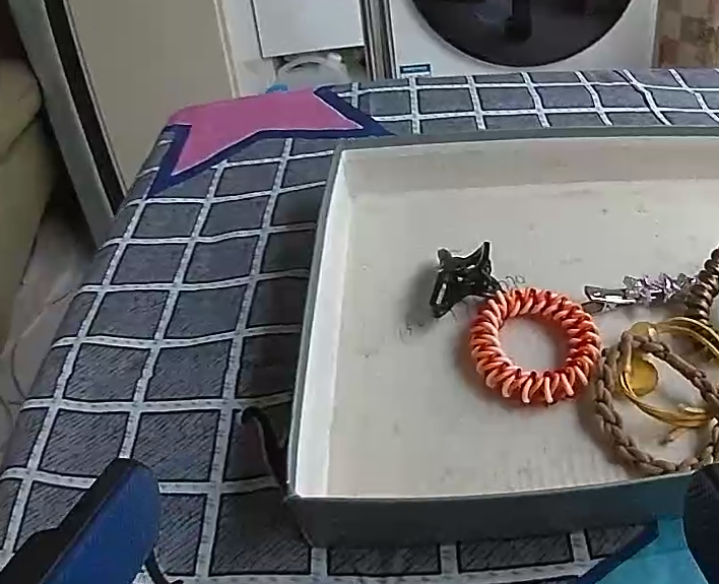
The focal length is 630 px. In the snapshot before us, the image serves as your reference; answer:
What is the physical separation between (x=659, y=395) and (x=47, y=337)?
3.792 ft

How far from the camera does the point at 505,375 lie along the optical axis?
225 millimetres

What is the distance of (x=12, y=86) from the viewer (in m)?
0.898

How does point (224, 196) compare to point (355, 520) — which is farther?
point (224, 196)

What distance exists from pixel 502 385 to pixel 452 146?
14.7cm

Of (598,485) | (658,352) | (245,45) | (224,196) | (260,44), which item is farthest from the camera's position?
(260,44)

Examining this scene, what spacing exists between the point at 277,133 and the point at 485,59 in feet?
3.115

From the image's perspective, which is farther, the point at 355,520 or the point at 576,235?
the point at 576,235

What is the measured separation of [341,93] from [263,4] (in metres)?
0.881

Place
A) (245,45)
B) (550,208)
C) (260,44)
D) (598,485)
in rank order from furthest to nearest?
(260,44)
(245,45)
(550,208)
(598,485)

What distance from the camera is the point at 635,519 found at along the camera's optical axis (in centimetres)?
18.0

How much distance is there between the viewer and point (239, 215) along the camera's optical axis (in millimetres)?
354

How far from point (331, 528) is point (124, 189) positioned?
107.8cm

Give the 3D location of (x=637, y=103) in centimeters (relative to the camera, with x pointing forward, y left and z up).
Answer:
(40.1, -19.6, 13.5)

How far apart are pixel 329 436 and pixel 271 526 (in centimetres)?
4.1

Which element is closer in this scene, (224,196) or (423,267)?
(423,267)

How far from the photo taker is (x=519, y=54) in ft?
3.996

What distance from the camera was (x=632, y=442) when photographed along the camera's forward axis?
7.88 inches

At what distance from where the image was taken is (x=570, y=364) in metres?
0.225

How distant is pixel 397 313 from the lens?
0.894ft

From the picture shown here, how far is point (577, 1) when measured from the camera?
1.133m

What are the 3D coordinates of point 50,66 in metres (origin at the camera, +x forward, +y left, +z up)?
(0.946, 0.545, 0.385)

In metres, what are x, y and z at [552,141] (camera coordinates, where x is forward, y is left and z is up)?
(0.317, -0.102, 0.080)
